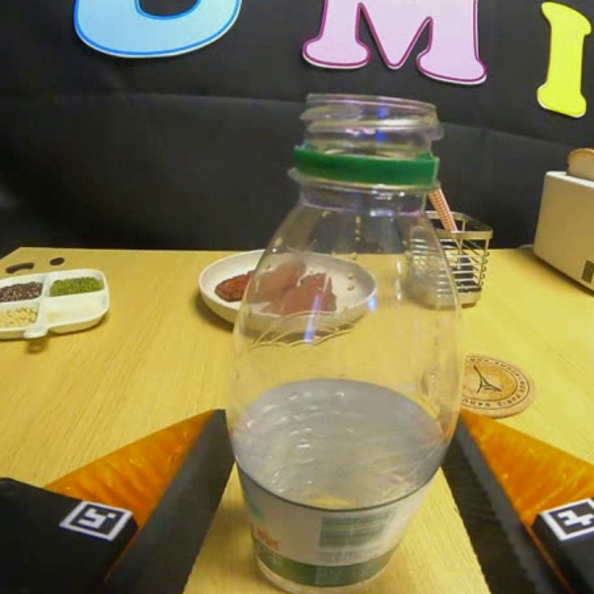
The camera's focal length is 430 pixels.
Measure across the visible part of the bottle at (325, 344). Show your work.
True span ≈ 5.8 cm
Endpoints: (234, 336), (461, 358)
Span in the image = √((461 − 234)² + (358 − 336)²) = 228 px
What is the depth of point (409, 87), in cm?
67.3
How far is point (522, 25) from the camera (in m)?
0.726
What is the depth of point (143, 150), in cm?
55.8
